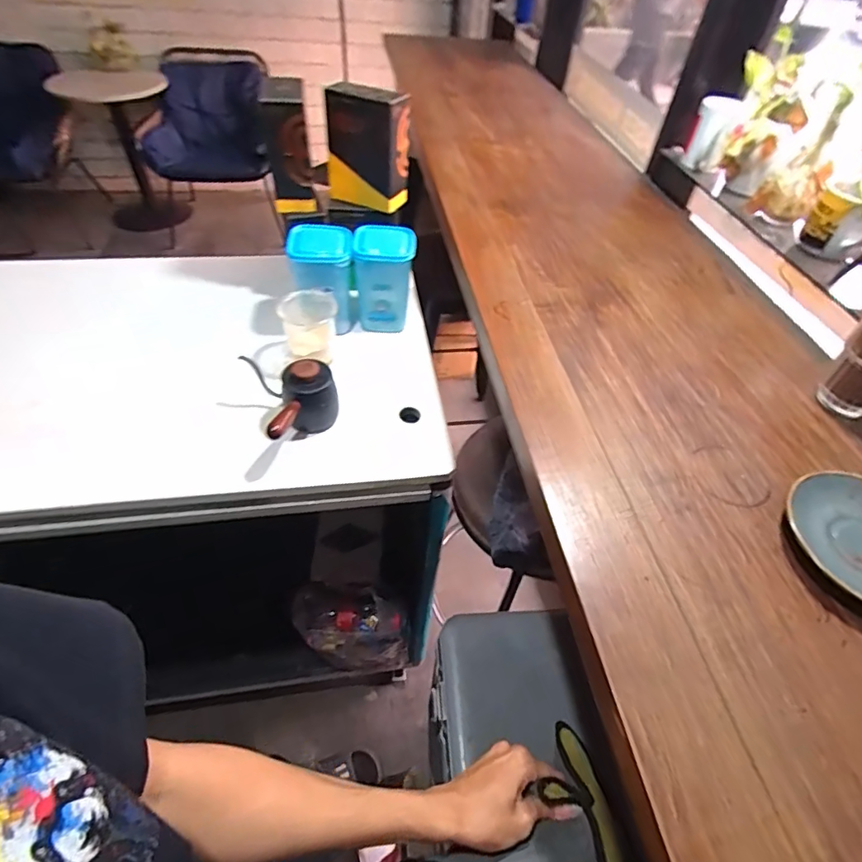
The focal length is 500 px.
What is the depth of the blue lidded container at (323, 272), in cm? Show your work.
Endpoints: (337, 226), (338, 335)
True size ≈ 17.8 cm
Size in pixels = √((338 - 337)² + (335 - 226)²) = 109 px
Distance = focal length × true size / size in pixels = 500 × 17.8 / 109 = 81.7 cm
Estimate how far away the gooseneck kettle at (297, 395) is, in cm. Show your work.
Endpoints: (239, 357), (332, 425)
True size ≈ 16.0 cm
Size in pixels = √((332 - 239)² + (425 - 357)²) = 115 px
Distance = focal length × true size / size in pixels = 500 × 16.0 / 115 = 69.6 cm
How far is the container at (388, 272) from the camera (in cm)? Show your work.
Endpoints: (384, 224), (378, 332)
True size ≈ 18.1 cm
Size in pixels = √((384 - 378)² + (332 - 224)²) = 108 px
Distance = focal length × true size / size in pixels = 500 × 18.1 / 108 = 83.8 cm
